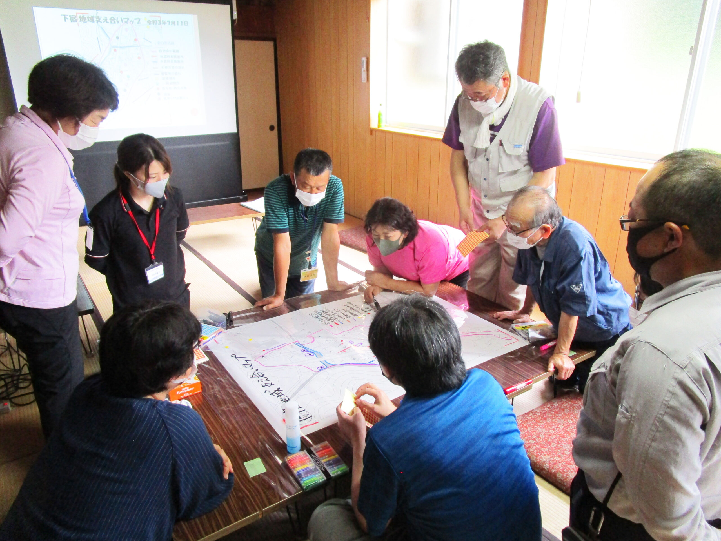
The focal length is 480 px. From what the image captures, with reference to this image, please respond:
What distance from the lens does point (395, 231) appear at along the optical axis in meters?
1.91

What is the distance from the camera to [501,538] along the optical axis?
921 mm

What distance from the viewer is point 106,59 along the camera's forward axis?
4.42m

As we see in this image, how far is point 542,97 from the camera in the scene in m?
2.02

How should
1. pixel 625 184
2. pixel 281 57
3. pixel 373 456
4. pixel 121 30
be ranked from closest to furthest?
pixel 373 456, pixel 625 184, pixel 121 30, pixel 281 57

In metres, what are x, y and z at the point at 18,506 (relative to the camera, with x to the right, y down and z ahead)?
(-0.69, 0.47, 0.96)

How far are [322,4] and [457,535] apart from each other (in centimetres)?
550

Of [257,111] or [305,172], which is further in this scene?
[257,111]

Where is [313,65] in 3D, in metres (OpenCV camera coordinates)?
(-0.56, -2.42, 5.62)

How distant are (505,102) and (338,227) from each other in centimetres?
311

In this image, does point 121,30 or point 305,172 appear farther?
point 121,30

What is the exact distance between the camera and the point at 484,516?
2.94ft

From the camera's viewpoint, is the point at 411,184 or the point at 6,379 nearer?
the point at 6,379

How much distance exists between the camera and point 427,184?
169 inches

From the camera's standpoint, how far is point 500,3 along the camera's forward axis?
139 inches

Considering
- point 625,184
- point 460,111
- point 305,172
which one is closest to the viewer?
point 305,172

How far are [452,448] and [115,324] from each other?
717 mm

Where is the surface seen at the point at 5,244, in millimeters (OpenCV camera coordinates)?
(-962, -69, 1290)

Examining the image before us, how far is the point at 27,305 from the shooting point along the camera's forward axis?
143 cm

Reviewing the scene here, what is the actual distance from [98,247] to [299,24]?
4.92 m

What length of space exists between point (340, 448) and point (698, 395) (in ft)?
2.46

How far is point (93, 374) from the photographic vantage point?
1.03 metres

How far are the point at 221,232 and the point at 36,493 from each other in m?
4.10
